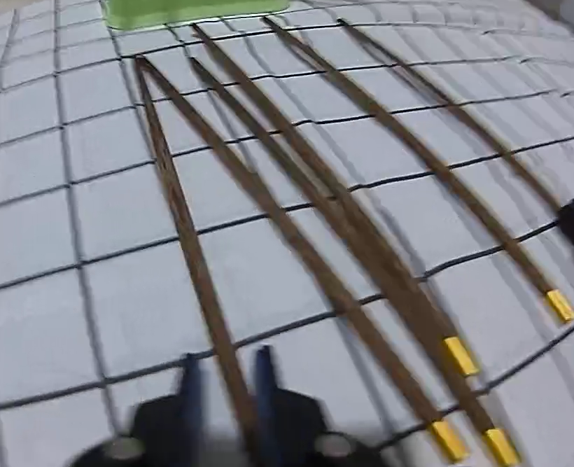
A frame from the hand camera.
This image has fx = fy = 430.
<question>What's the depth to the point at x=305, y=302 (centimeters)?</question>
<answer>14.7</answer>
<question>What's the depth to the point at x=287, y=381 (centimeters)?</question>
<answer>12.9</answer>
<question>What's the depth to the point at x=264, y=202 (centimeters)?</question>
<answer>17.1</answer>
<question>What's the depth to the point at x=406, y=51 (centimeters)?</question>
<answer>27.9</answer>
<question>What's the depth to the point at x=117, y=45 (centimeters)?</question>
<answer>24.8</answer>
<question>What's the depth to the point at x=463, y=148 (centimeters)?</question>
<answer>21.4</answer>
